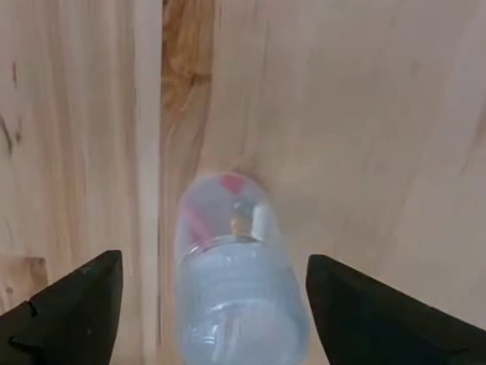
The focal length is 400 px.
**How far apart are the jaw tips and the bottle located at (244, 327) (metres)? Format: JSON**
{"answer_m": 0.015}

